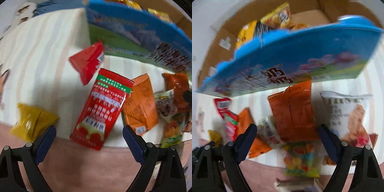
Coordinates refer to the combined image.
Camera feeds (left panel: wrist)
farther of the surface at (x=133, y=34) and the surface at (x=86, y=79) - the surface at (x=86, y=79)
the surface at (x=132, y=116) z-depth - 12.6 centimeters
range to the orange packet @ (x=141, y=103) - 12.6 centimeters
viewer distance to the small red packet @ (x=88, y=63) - 11.2 centimeters
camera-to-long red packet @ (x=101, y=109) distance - 11.8 centimeters
